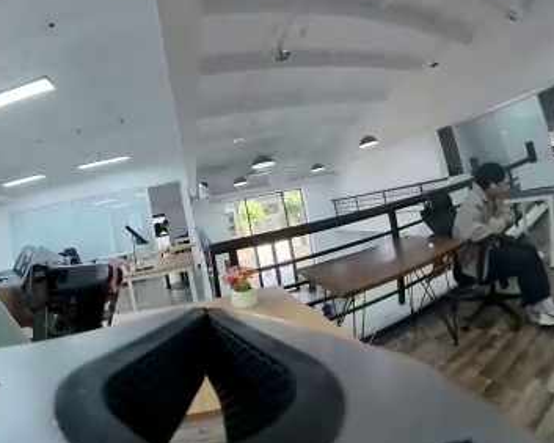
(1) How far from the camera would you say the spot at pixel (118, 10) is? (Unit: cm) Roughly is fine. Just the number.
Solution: 159
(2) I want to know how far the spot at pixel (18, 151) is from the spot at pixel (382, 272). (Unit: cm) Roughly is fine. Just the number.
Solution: 669
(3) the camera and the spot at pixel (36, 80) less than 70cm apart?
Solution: No.
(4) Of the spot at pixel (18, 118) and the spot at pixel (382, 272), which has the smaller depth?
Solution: spot at pixel (382, 272)
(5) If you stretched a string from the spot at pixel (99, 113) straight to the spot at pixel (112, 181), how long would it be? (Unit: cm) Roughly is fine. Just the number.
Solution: 201
